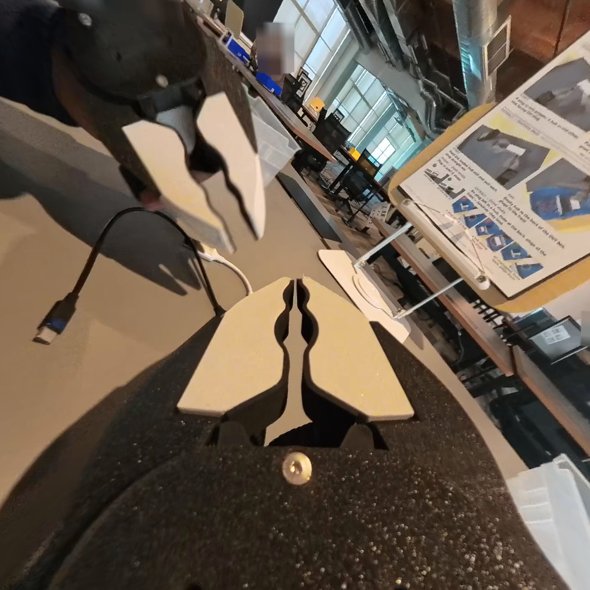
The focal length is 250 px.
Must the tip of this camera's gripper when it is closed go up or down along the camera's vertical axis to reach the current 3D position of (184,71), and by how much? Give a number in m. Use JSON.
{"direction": "up", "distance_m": 0.127}

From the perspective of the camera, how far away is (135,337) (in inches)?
6.64

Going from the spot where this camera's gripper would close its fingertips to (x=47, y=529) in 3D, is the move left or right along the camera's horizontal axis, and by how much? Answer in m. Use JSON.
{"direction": "left", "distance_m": 0.101}

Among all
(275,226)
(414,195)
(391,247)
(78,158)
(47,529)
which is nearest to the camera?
(47,529)

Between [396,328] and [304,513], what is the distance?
47.2cm

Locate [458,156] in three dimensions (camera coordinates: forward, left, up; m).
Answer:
(0.455, -0.302, 0.255)

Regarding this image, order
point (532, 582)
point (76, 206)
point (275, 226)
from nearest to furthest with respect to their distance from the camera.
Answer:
point (532, 582) → point (76, 206) → point (275, 226)

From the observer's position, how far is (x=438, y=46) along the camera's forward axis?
4.678 meters

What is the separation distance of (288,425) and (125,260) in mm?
188

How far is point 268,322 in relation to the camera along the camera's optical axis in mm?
94

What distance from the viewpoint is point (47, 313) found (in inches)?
5.73

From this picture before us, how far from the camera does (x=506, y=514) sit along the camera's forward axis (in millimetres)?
48

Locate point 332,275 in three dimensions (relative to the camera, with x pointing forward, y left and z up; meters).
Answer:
(0.448, -0.068, 0.035)

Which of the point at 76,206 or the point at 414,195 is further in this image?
the point at 414,195

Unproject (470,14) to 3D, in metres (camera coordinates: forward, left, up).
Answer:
(2.825, -2.001, 3.204)

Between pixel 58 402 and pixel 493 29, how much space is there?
505.2 cm

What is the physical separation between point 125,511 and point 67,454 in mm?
113

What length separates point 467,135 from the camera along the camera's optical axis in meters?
0.453

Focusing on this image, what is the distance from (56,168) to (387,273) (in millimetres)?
4096

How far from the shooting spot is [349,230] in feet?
13.563

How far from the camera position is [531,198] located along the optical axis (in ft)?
1.302

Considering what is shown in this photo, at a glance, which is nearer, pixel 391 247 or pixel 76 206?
pixel 76 206

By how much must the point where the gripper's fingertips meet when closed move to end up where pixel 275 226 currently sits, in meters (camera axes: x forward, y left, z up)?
(0.283, 0.035, 0.111)

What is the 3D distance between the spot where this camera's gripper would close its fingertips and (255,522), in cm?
11.2

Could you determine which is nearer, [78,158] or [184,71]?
[184,71]

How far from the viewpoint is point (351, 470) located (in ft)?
0.164

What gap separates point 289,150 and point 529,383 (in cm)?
159.0
